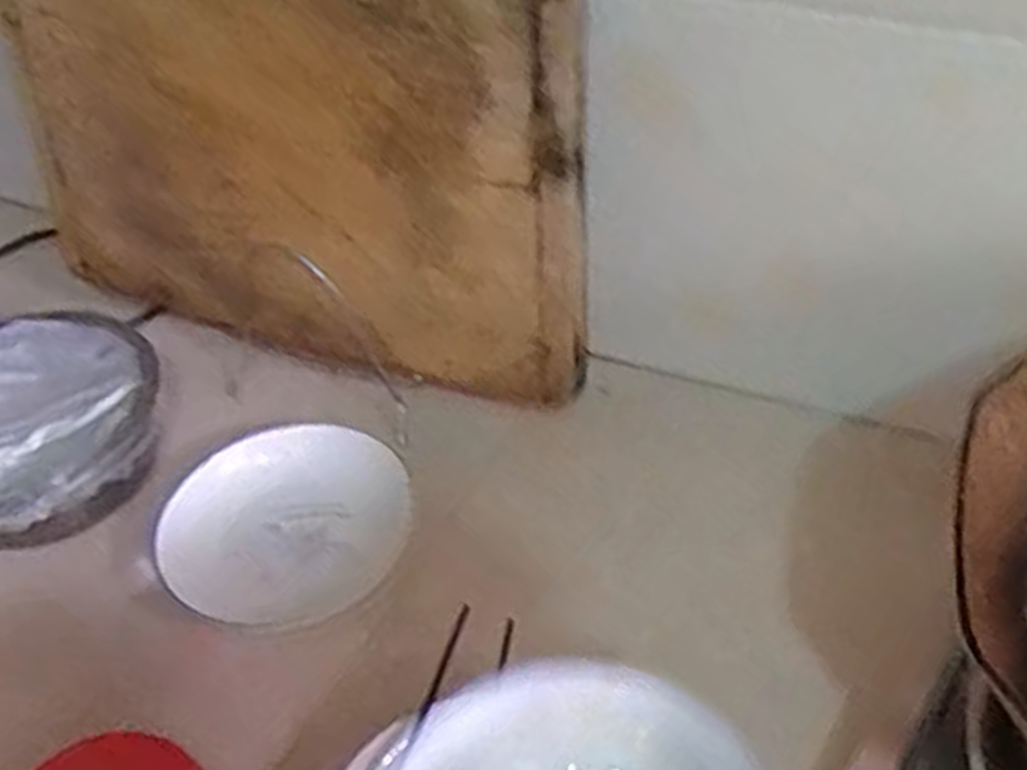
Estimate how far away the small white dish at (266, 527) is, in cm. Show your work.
Edge pixels: (153, 527), (412, 527)
True size ≈ 17.9 cm
Size in the image = 412 - 153 = 259 px
Focal length ≈ 1090 px
Depth = focal length · true size / size in the image = 1090 · 17.9 / 259 = 75.3 cm
